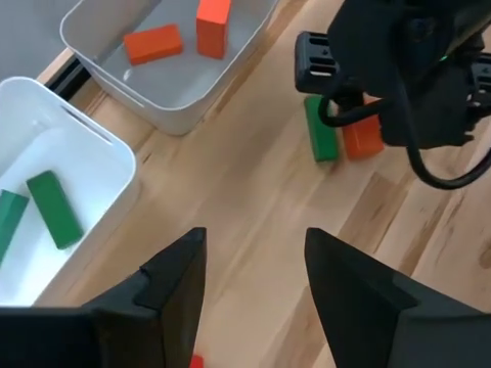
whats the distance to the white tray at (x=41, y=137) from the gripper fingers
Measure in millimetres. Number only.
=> 313
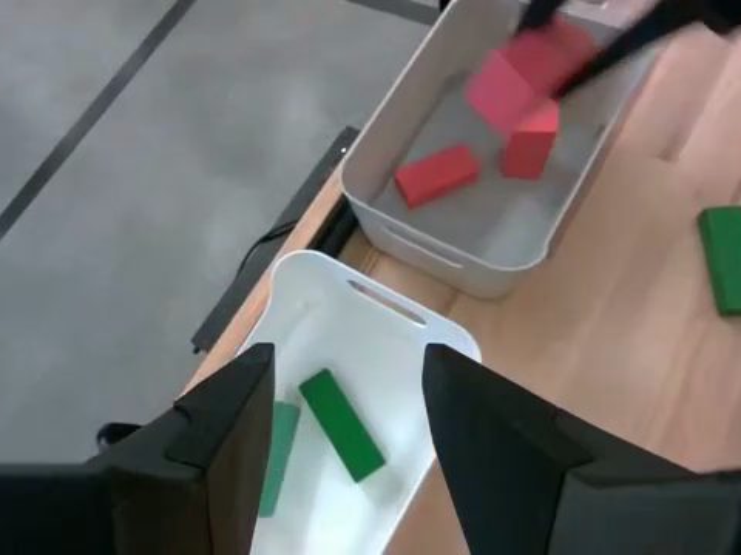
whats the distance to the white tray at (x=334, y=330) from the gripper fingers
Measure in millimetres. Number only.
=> 261
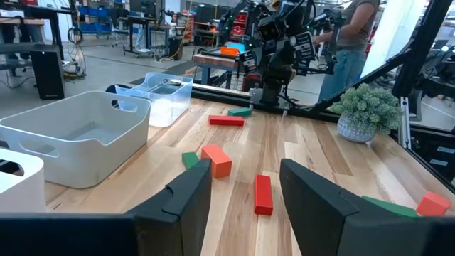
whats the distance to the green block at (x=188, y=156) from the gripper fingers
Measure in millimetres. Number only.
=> 315
